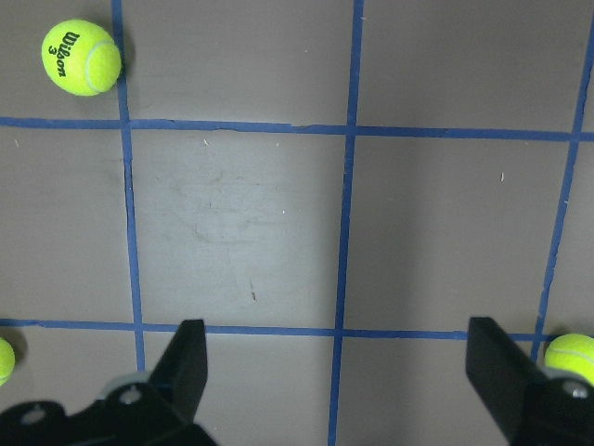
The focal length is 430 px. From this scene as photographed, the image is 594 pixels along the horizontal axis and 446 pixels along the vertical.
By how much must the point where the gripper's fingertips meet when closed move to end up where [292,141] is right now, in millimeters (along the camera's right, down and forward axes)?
(-24, -124, 307)

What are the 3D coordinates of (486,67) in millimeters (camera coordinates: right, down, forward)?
(188, -159, 448)

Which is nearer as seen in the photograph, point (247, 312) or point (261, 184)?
point (261, 184)

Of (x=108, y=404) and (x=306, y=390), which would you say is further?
(x=306, y=390)

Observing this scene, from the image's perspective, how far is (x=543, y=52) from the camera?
444 mm

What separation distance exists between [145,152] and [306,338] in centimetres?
28.3

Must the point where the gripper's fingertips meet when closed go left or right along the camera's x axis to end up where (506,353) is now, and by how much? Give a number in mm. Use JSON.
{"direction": "right", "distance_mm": 43}

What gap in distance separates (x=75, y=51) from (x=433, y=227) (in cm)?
39.8

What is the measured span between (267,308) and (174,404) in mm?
410

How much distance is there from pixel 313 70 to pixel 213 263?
240 mm

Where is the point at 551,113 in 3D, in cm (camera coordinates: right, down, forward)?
(26.3, -11.4, 46.0)

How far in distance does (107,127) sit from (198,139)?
9.7cm

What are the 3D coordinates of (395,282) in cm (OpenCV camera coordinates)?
(10.7, 7.1, 50.7)

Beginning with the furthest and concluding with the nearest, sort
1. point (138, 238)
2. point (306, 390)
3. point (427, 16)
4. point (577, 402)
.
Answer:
point (306, 390) > point (138, 238) > point (427, 16) > point (577, 402)

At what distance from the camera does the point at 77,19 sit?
0.43m

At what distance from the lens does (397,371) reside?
0.54 m

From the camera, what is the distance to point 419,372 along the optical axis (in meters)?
0.54

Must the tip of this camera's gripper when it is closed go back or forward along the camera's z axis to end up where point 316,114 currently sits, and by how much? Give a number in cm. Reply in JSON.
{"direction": "forward", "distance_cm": 30.0}

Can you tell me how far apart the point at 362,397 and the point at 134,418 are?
50.2cm

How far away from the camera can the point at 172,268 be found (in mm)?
502

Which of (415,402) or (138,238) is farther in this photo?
(415,402)

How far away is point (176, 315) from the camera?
517 millimetres

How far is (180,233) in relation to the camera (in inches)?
19.36

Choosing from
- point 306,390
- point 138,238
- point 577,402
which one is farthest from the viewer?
point 306,390

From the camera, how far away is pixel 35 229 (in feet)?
1.61

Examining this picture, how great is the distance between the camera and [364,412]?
0.55 metres

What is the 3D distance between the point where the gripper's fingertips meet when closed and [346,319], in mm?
370
